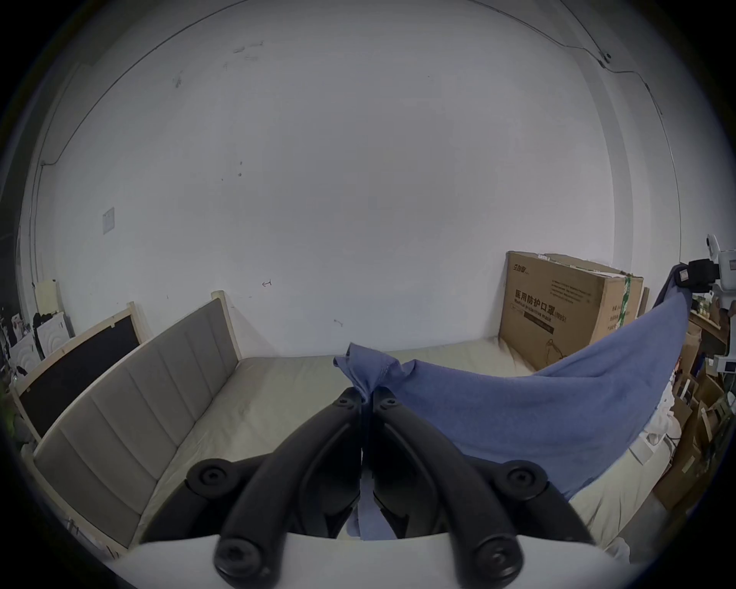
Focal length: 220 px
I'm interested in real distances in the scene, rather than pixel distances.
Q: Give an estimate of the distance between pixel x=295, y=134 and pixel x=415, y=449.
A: About 113.0 centimeters apart.
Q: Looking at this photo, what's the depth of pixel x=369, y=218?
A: 92.9 centimeters or so.
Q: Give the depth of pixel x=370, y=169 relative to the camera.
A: Estimated at 86.4 centimeters.
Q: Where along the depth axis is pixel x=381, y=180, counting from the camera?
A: It's about 88.2 centimeters away.
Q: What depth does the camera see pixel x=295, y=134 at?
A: Around 78.7 centimeters.
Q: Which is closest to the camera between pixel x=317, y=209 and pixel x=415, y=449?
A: Pixel x=415, y=449 is closest.
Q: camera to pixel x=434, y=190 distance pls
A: 90.5 centimeters or so.
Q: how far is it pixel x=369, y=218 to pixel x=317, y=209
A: Around 23.6 centimeters.
